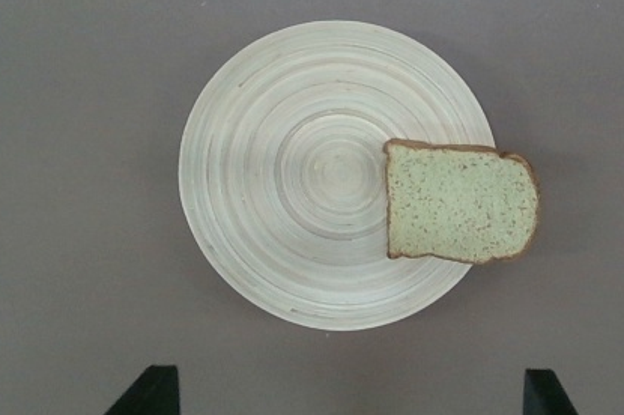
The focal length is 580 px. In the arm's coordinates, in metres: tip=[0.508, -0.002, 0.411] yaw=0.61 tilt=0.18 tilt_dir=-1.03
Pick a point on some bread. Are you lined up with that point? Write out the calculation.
Bread: at (460, 203)
Going straight down, the gripper lands at: (384, 115)
Offset right in the image ≈ 0.068 m
Offset up in the image ≈ -0.076 m
Image right, in the arm's axes = (cos(yaw), sin(yaw)) = (cos(0.61), sin(0.61)) = (0.820, 0.573)
Image up, in the arm's axes = (-sin(yaw), cos(yaw)) = (-0.573, 0.820)
Move = offset right * image right + offset up * image up = 0.068 * (0.820, 0.573) + (-0.076) * (-0.573, 0.820) = (0.099, -0.023) m
Target = tip + move = (0.508, -0.002) + (0.099, -0.023) = (0.607, -0.025) m
Distance to move = sqrt(0.099^2 + (-0.023)^2) = 0.102 m
Lined up (within 0.02 m)? 0.102 >= 0.02, so no
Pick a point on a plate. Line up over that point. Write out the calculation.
Plate: at (298, 170)
Going straight down, the gripper lands at: (384, 115)
Offset right in the image ≈ -0.085 m
Offset up in the image ≈ -0.054 m
Image right, in the arm's axes = (cos(yaw), sin(yaw)) = (cos(0.61), sin(0.61)) = (0.820, 0.573)
Image up, in the arm's axes = (-sin(yaw), cos(yaw)) = (-0.573, 0.820)
Move = offset right * image right + offset up * image up = -0.085 * (0.820, 0.573) + (-0.054) * (-0.573, 0.820) = (-0.039, -0.093) m
Target = tip + move = (0.508, -0.002) + (-0.039, -0.093) = (0.469, -0.095) m
Distance to move = sqrt((-0.039)^2 + (-0.093)^2) = 0.101 m
Lined up already (within 0.02 m)? 0.101 >= 0.02, so no
